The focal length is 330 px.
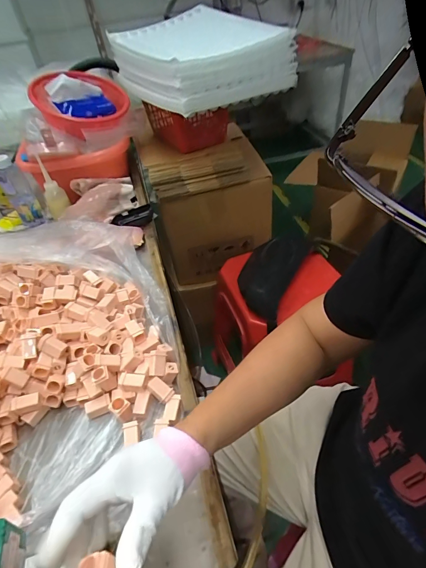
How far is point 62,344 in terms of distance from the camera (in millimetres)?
499

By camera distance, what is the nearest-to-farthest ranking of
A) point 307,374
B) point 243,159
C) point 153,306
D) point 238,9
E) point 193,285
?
point 307,374
point 153,306
point 243,159
point 193,285
point 238,9

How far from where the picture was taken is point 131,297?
1.963 ft

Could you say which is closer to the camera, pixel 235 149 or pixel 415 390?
pixel 415 390

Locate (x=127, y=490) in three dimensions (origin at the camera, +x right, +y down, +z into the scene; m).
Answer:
(-0.070, 0.171, 0.277)

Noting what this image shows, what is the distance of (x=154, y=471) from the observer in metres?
0.288

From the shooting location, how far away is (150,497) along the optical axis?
0.273 m

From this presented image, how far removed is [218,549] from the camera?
0.338 m

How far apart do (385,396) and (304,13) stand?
2.430 m

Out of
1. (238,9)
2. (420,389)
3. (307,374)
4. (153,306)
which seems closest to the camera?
(420,389)

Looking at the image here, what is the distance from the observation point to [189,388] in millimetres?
470

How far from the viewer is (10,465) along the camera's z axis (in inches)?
17.57

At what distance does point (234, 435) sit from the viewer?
351 mm

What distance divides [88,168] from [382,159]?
1.320 metres

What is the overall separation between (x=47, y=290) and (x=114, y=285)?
111 millimetres

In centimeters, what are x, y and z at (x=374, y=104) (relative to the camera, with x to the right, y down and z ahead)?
(105.1, -116.6, 216.9)

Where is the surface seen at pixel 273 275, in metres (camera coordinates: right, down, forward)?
(0.150, -0.020, 0.825)

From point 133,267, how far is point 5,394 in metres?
0.264

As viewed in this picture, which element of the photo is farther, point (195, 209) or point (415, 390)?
point (195, 209)

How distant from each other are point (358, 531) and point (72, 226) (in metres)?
0.587

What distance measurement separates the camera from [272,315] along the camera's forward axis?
2.532 ft

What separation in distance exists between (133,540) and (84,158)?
2.485 ft

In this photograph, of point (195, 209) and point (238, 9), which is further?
point (238, 9)
